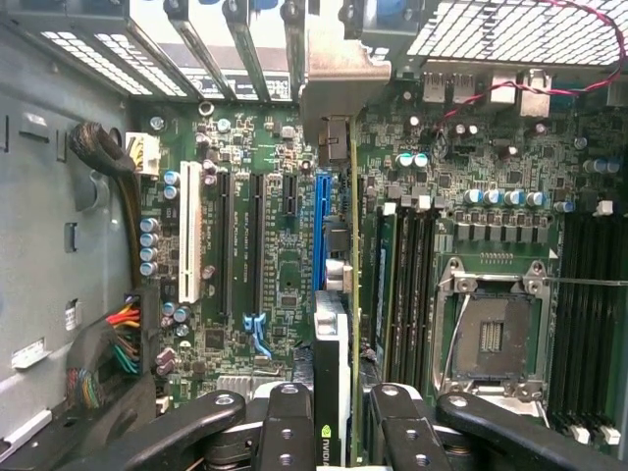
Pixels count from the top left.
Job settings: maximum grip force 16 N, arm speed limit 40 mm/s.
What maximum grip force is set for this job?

16 N

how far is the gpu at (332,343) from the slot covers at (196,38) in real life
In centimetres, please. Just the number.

12.6

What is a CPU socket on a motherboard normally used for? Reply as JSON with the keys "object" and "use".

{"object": "CPU socket", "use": "holding a processor and connecting it electrically to the motherboard"}

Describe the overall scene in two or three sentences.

The view looks down into an open metal computer case with a green circuit board full of slots and small components. Black gripper jaws at the bottom of the image are around a card that stands edge-on in the middle. Bundles of coloured wires sit at the lower left, and vented metal runs along the top.

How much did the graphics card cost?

The photo doesn't show its price, so I can't tell.

